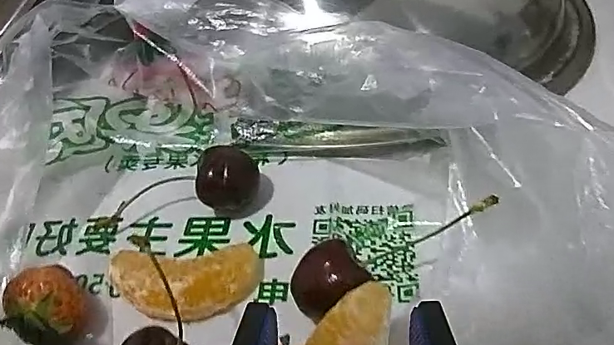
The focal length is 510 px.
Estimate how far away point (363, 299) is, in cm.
13.9
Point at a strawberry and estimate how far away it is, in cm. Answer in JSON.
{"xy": [47, 307], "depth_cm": 15.3}
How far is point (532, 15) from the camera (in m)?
0.269
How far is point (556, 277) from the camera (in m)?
0.134
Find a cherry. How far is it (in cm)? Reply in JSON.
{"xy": [226, 172], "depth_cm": 20.1}
